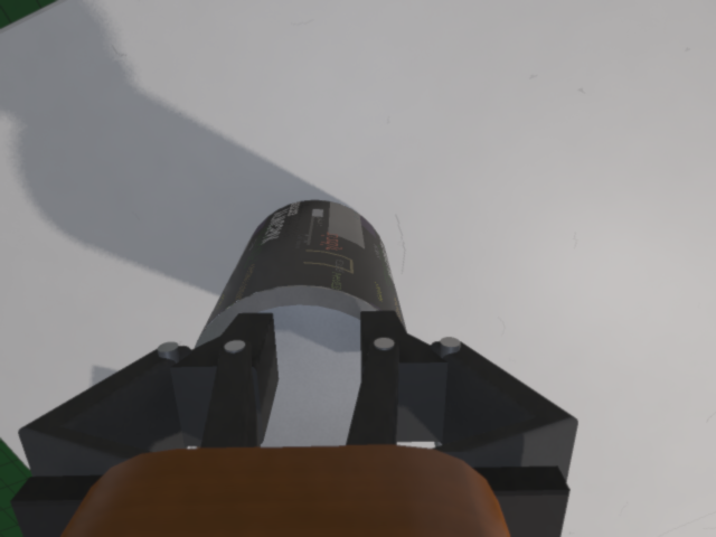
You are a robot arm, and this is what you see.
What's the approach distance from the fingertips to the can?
Approx. 8 millimetres

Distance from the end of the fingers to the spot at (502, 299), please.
Approx. 158 millimetres

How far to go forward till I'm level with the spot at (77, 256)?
Approx. 115 millimetres

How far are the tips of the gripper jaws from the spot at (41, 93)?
Approx. 184 millimetres

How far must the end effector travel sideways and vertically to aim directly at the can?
2 millimetres to the left, 7 millimetres up

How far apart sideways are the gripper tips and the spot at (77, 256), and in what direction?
130 millimetres to the left

